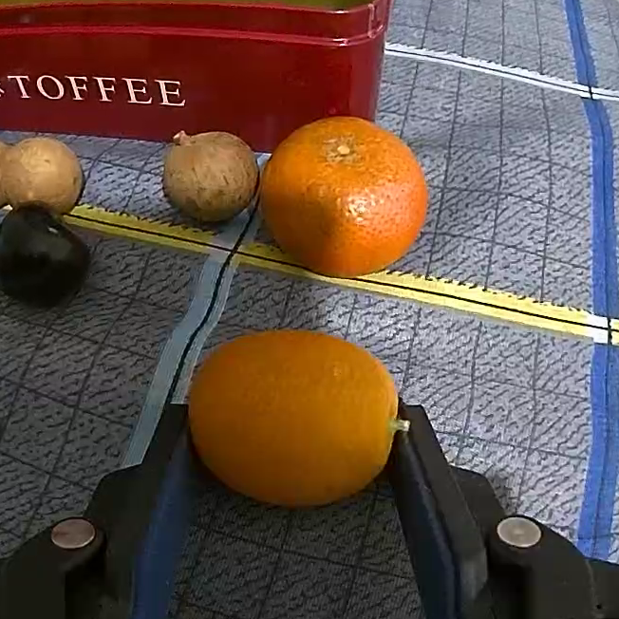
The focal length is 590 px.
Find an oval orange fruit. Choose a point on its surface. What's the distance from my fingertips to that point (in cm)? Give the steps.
Where the fingertips would meet: pixel (297, 433), depth ≈ 12.9 cm
Oval orange fruit: pixel (292, 415), depth ≈ 10.1 cm
Ahead = object depth − fingertip depth = 10.1 − 12.9 = -2.8 cm
Right of the fingertips ≈ -0.1 cm
Down from the fingertips ≈ -1.1 cm
Straight-line distance = √(ahead² + right² + down²) = √((-2.8)² + (-0.1)² + (-1.1)²) = 3.0 cm
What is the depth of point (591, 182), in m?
0.172
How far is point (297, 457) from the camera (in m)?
0.100
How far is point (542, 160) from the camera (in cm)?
17.6
